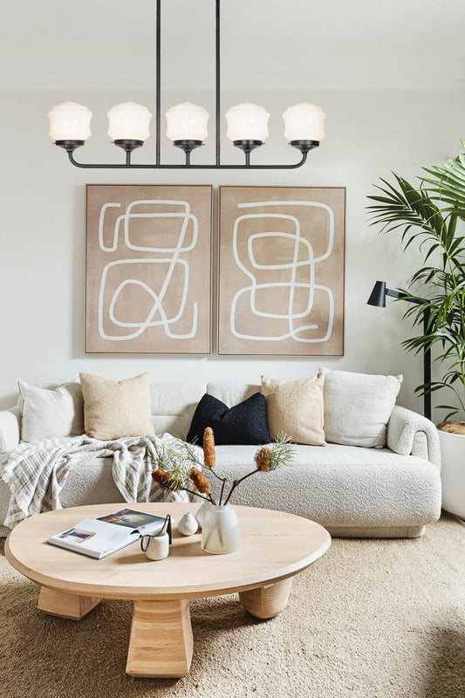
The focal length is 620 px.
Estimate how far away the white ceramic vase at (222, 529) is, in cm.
207.8
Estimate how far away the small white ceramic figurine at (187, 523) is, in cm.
225.4
